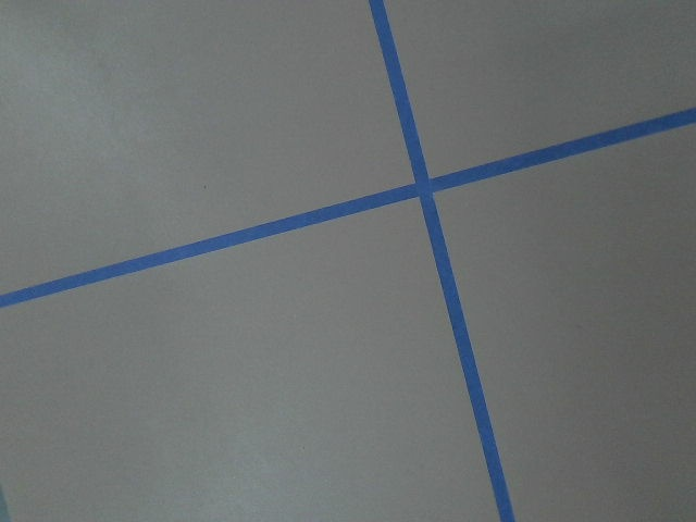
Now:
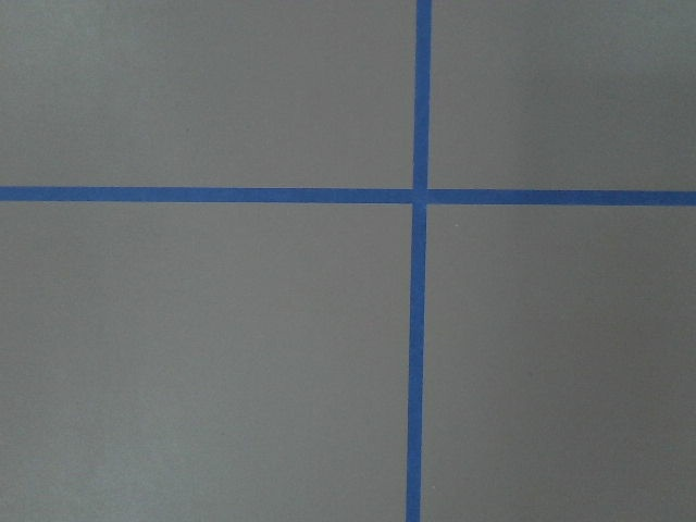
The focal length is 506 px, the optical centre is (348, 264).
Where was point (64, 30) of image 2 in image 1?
[84, 132]
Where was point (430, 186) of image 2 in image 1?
[431, 176]
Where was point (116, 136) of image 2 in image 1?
[148, 208]
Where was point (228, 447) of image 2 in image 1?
[311, 458]
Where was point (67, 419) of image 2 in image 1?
[169, 463]
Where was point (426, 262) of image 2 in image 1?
[447, 246]
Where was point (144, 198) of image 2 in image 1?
[183, 255]
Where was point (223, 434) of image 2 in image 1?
[304, 448]
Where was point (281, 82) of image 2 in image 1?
[273, 121]
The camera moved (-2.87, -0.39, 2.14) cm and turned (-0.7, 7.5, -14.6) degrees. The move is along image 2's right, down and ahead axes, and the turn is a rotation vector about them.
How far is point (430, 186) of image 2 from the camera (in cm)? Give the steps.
Same point in image 1: (431, 176)
Lens distortion: small
With the camera's turn undone = (431, 176) rotated by (0.7, -7.5, 14.6) degrees = (385, 186)
Disparity in x = 385 - 430 = -45 px
Pixels from centre = 385 - 348 = 37 px
Depth = (focal length * move right - pixels from centre * move ahead) / disparity = (506 * (-2.87) - 37 * 2.14) / (-45) = (-1452.22 - 79.18) / (-45) = -1531.4 / (-45) = 34.0 cm
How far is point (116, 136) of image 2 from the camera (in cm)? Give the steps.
Same point in image 1: (148, 208)
Lens distortion: small
With the camera's turn undone = (148, 208) rotated by (0.7, -7.5, 14.6) degrees = (90, 138)
Disparity in x = 90 - 116 = -26 px
Pixels from centre = 90 - 348 = -258 px
Depth = (focal length * move right - pixels from centre * move ahead) / disparity = (506 * (-2.87) - (-258) * 2.14) / (-26) = (-1452.22 - (-552.12)) / (-26) = -900.1 / (-26) = 34.6 cm
